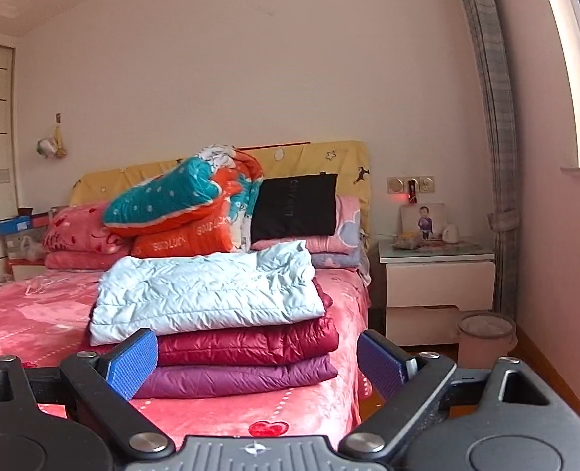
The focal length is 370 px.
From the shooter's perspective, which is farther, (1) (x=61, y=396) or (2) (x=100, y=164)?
(2) (x=100, y=164)

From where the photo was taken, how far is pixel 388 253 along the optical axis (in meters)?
1.67

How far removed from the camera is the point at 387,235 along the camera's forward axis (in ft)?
6.26

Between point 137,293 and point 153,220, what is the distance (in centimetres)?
86.7

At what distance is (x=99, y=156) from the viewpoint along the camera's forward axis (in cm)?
224.8

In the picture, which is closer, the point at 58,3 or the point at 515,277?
the point at 515,277

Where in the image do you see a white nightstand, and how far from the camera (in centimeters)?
(439,298), 153.7 centimeters

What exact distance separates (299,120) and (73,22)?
200.0 centimetres

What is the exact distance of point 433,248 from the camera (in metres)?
1.70

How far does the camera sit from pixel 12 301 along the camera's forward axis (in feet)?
4.16

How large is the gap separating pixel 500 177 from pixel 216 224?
1295 millimetres

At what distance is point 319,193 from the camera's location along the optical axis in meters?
1.67

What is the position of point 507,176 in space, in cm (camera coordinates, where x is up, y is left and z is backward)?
(28.3, -101.2, -150.3)

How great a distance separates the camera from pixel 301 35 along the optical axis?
1853 mm

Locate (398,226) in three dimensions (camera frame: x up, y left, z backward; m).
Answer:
(0.050, -0.570, -1.893)

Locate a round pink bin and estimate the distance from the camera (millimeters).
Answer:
(485,340), 1192 millimeters

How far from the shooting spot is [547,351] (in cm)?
129.2

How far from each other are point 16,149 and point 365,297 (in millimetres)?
2904

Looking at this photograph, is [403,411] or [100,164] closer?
[403,411]
